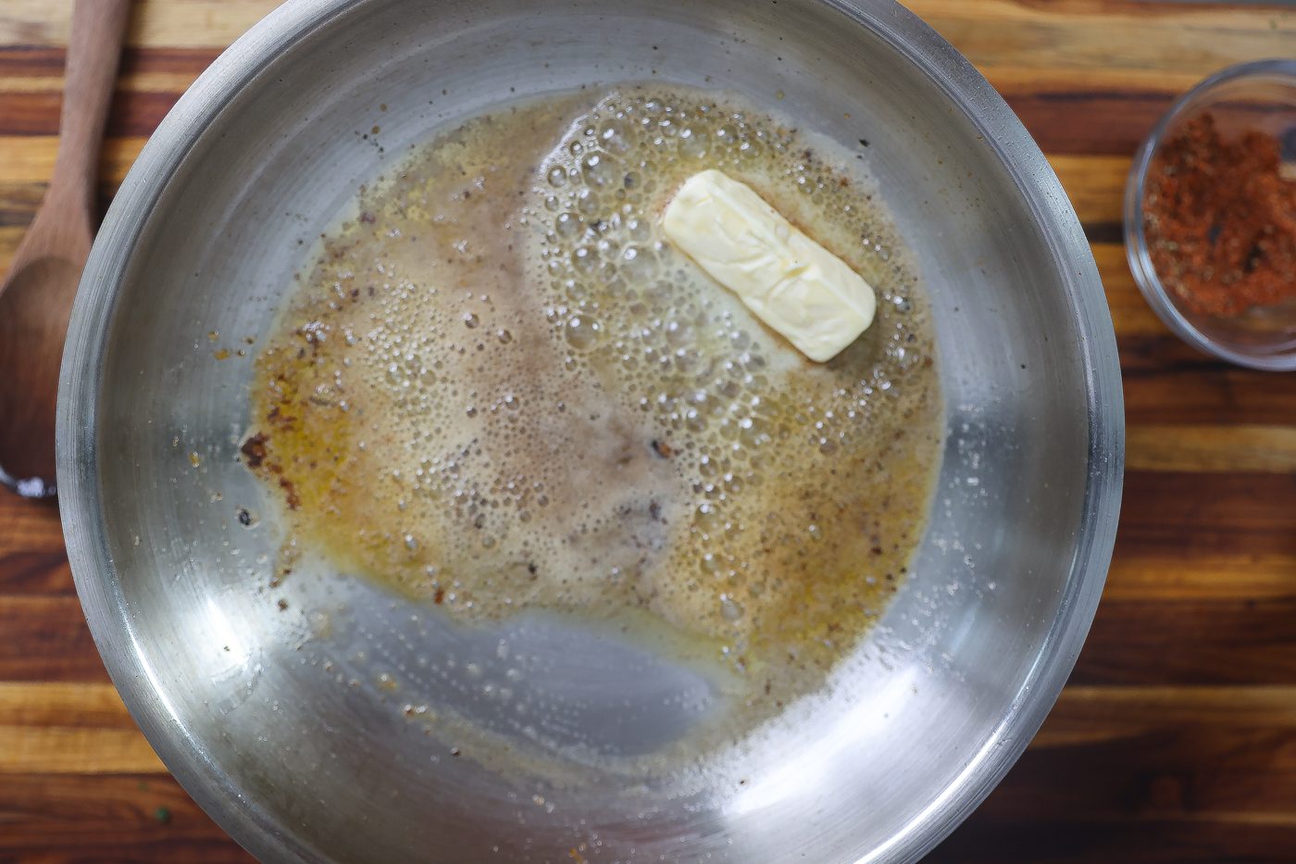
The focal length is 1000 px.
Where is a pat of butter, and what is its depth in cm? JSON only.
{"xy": [768, 264], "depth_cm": 25.3}
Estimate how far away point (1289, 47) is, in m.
0.26
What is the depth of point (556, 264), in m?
0.27
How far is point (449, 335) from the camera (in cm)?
26.4
